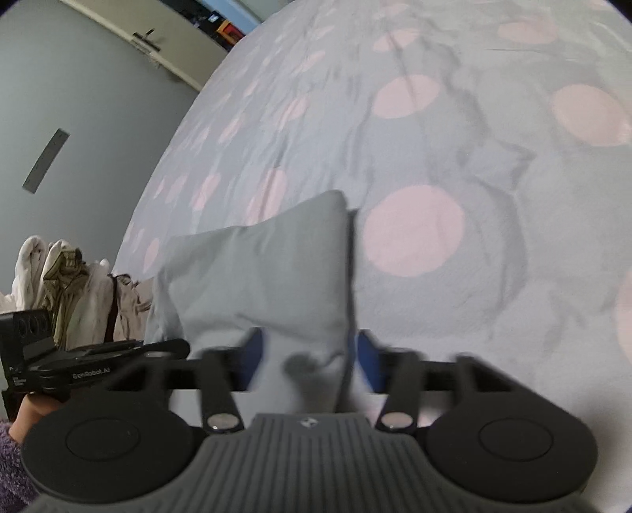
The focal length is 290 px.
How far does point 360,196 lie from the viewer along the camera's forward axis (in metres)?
0.197

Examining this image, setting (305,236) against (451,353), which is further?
(305,236)

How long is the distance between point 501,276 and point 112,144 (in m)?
1.928

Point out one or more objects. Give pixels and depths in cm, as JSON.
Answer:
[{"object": "grey wall", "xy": [79, 118], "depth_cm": 116.8}]

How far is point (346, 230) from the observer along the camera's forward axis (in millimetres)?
169

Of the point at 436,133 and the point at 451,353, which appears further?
the point at 436,133

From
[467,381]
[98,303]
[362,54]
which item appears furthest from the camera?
[98,303]

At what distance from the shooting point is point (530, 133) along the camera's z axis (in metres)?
0.125

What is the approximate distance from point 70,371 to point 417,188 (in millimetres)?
284

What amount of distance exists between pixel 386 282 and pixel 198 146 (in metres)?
0.519

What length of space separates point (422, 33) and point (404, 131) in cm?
13.9

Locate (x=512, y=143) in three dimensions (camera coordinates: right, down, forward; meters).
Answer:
(0.116, -0.071, 0.132)

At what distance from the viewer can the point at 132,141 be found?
1.457m

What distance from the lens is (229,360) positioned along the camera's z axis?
0.312 ft

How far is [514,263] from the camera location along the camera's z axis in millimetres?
119

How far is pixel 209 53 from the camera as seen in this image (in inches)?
65.96

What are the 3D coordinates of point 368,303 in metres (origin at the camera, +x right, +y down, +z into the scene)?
(0.031, 0.022, 0.165)

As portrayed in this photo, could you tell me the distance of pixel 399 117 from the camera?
0.196 m
